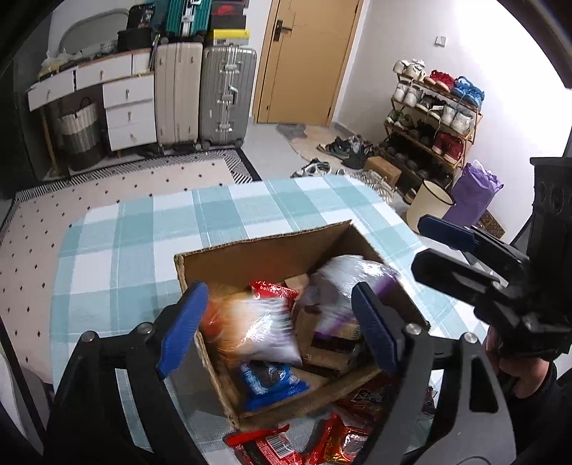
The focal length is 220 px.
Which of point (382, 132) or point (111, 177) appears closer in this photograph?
point (111, 177)

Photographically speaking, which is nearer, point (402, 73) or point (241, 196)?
point (241, 196)

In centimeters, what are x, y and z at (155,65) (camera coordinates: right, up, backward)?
(-78.3, 99.9, -91.3)

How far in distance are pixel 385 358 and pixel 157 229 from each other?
0.38 m

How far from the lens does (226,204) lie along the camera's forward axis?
425 millimetres

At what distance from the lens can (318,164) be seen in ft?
4.59

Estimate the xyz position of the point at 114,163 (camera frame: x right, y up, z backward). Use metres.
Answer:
(-1.234, 0.469, -1.225)

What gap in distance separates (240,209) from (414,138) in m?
1.62

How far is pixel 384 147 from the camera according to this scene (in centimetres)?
170.2

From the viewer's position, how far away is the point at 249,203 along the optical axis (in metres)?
0.44

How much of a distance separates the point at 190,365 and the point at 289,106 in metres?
2.41

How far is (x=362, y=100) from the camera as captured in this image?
2045 millimetres

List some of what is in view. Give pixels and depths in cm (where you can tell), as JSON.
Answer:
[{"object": "orange-and-clear bag", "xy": [257, 329]}, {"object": "table", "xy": [143, 229], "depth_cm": 33.5}, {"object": "open cardboard box", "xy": [250, 254], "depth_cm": 23.4}, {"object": "blue cookie pack", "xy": [268, 383]}]

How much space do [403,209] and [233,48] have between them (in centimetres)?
167.3

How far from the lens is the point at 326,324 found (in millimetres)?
215

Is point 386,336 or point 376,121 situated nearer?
point 386,336

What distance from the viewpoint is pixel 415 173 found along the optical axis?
1481 millimetres

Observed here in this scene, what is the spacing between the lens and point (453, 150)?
1152mm
